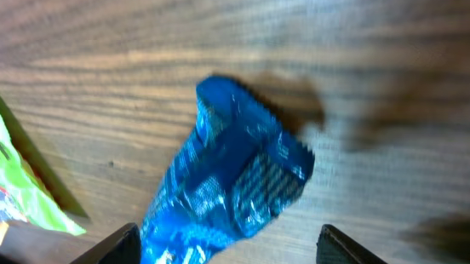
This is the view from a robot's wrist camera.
Query: Based on this wrist cam shot, is the green snack packet left of where the TCP is now? Return JSON.
Result: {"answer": true}
Query: Would the green snack packet remain out ahead of the end effector after it moves 0.3 m forward? Return JSON.
Result: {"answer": false}
